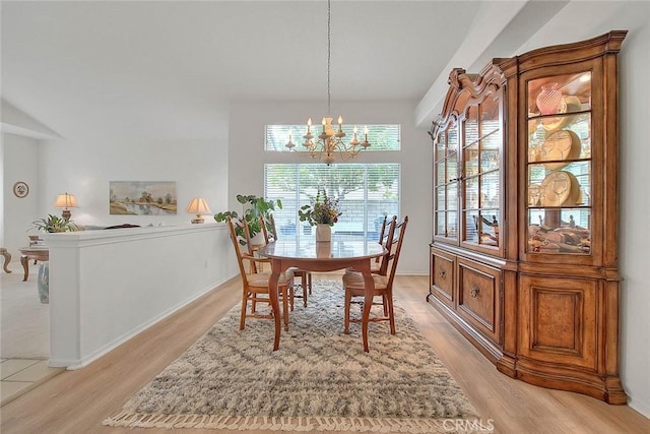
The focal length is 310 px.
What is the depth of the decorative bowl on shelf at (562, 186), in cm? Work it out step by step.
Endpoints: (539, 189), (580, 189)
True size ~ 26.9 cm
Size in pixels = 580 - 539 = 41 px
Depth = focal length * true size / size in pixels = 310 * 26.9 / 41 = 203.4 cm
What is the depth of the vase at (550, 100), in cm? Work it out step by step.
Endpoints: (550, 83), (549, 114)
True size ~ 21.3 cm
Size in pixels = sqrt((550 - 549)**2 + (114 - 83)**2) = 31 px
Depth = focal length * true size / size in pixels = 310 * 21.3 / 31 = 213.0 cm
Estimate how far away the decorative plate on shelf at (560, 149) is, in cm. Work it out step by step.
Endpoints: (538, 152), (580, 152)
True size ~ 27.6 cm
Size in pixels = 580 - 538 = 42 px
Depth = focal length * true size / size in pixels = 310 * 27.6 / 42 = 203.7 cm
